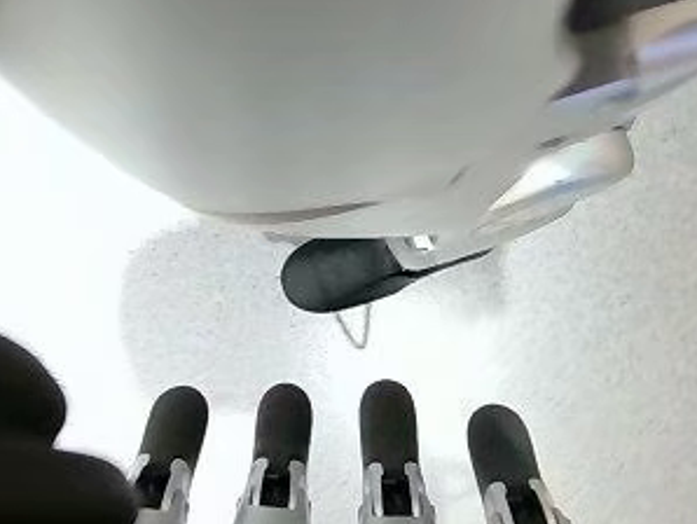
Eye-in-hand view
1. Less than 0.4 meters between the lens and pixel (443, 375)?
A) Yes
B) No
B
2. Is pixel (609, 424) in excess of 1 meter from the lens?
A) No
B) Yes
A
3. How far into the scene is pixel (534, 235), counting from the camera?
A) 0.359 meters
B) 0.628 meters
B
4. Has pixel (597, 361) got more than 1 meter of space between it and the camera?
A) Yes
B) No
B
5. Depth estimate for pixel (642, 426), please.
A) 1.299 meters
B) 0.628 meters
B
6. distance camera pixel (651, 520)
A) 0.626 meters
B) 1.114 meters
A
